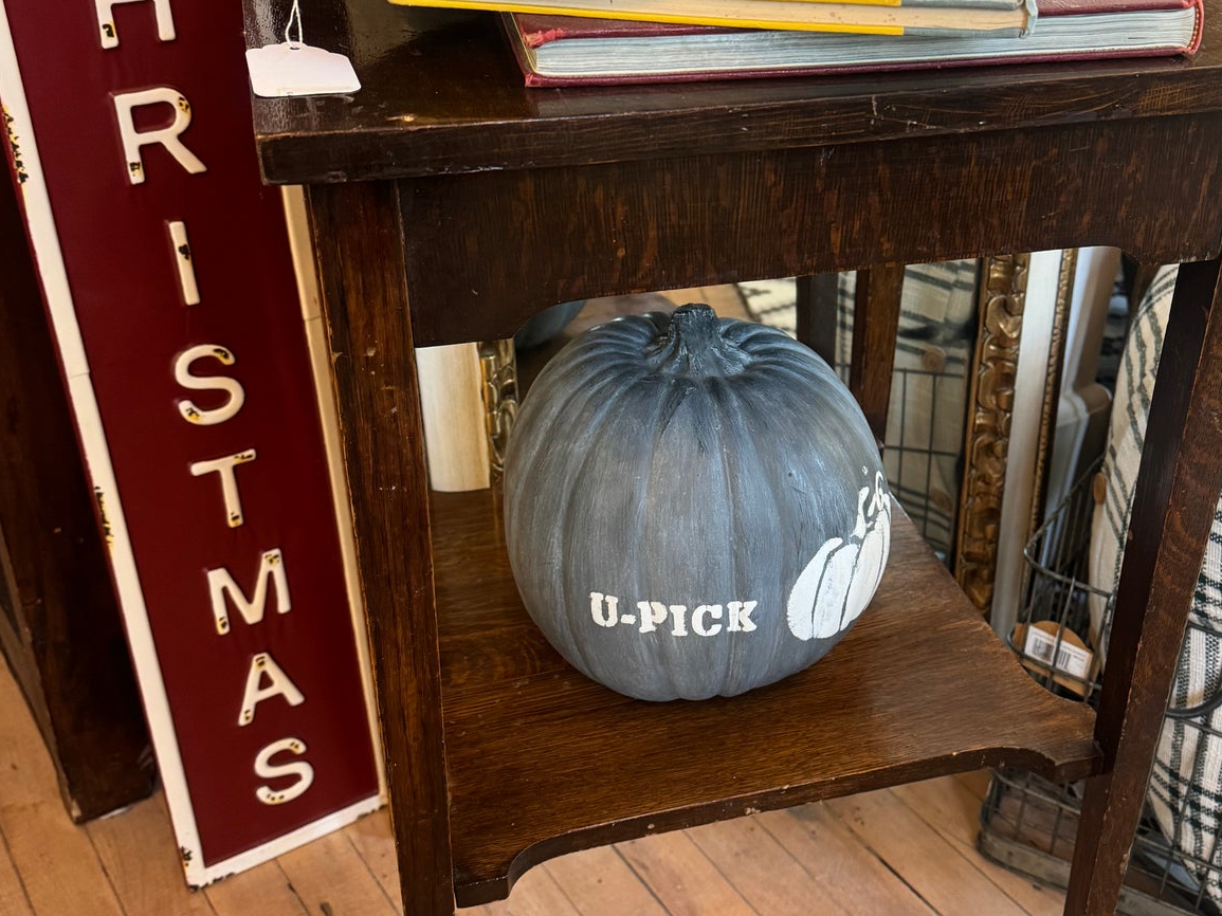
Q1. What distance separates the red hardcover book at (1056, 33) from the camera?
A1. 84.3 cm

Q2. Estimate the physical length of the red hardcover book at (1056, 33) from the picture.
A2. 29.6 cm

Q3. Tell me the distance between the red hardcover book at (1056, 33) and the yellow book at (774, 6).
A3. 13.1 cm

